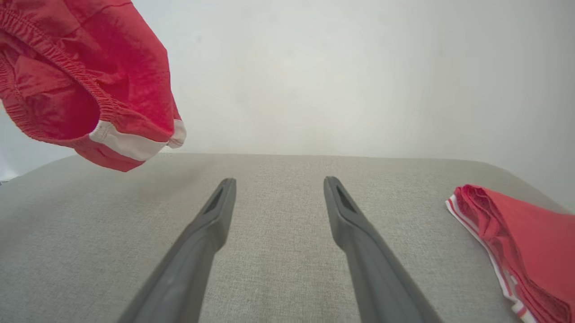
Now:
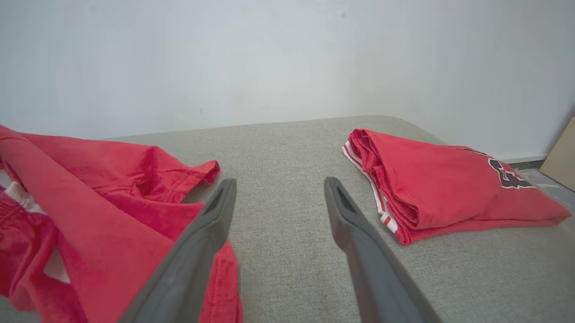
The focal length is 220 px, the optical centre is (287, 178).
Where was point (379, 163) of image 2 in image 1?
[503, 233]
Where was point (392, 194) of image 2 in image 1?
[526, 277]
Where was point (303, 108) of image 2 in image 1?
[382, 142]
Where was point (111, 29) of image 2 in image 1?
[214, 59]
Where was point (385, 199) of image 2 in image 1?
[513, 280]
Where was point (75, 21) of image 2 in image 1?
[186, 50]
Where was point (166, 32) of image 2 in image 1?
[261, 63]
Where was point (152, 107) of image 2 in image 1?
[236, 129]
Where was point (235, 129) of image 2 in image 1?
[317, 162]
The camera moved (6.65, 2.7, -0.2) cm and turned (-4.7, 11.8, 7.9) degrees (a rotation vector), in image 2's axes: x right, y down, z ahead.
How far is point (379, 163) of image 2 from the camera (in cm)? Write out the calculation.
Match in image 1: (503, 233)
Lens distortion: too large to triangulate
Estimated depth: about 25.9 cm
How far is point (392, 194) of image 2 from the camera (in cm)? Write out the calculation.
Match in image 1: (526, 277)
Lens distortion: too large to triangulate
Estimated depth: about 22.7 cm
